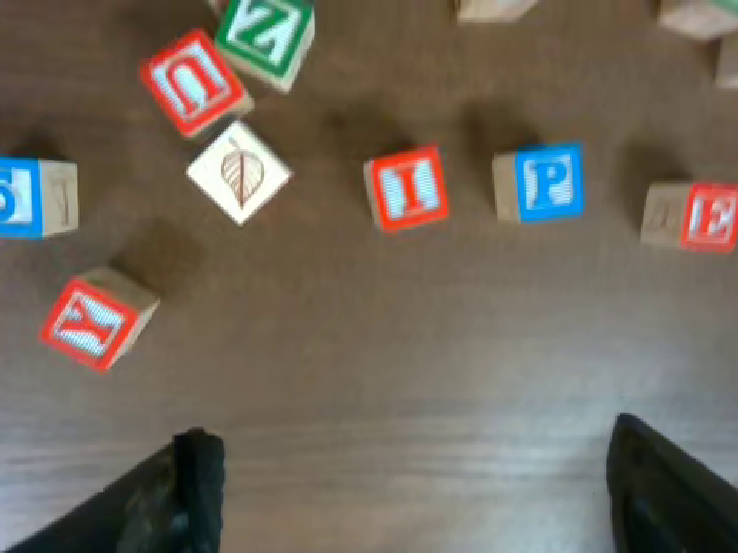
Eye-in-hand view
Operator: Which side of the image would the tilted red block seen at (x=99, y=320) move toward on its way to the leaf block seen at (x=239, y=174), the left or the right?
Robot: Right.
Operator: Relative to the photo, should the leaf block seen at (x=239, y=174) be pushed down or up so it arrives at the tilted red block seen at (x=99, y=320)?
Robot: Down.
